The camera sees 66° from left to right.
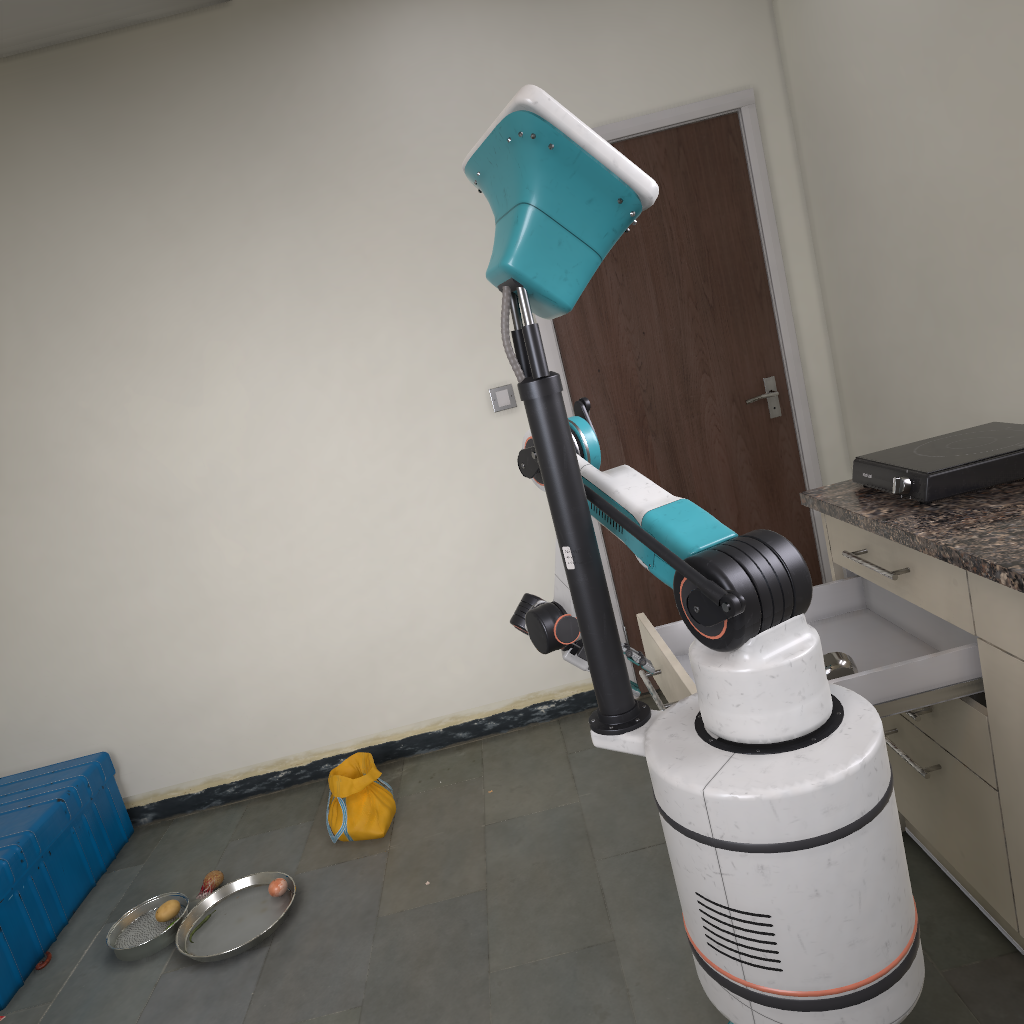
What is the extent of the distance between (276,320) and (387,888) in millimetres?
1873

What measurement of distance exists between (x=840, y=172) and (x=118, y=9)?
2316mm

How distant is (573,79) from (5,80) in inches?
73.28

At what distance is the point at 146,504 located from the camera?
2.818 m

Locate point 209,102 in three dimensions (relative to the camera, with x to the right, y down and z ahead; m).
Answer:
(-1.003, -1.357, 2.598)

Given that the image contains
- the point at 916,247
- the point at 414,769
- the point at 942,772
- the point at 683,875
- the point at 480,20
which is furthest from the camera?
the point at 414,769

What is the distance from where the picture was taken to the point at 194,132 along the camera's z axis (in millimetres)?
2611

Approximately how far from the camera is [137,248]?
2.665 meters

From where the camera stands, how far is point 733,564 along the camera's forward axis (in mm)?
926

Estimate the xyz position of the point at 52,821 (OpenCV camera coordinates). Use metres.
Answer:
(-1.488, 1.003, 2.539)

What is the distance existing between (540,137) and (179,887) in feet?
8.444

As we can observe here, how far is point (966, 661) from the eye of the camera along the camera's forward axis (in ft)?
4.442

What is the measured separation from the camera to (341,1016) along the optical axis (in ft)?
6.000

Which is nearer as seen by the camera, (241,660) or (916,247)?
(916,247)

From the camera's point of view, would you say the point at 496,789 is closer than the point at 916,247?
No

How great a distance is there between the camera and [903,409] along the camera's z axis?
2465 millimetres

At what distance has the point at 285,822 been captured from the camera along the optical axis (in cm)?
277.3

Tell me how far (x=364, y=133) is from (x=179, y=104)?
2.001 ft

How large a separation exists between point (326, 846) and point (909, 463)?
6.842ft

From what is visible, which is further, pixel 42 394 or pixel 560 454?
pixel 42 394

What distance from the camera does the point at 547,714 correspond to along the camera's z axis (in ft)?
9.923

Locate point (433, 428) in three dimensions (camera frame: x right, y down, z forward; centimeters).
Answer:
(-28.3, -30.1, 282.4)

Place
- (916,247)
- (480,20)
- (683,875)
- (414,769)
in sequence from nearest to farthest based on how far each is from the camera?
(683,875) → (916,247) → (480,20) → (414,769)
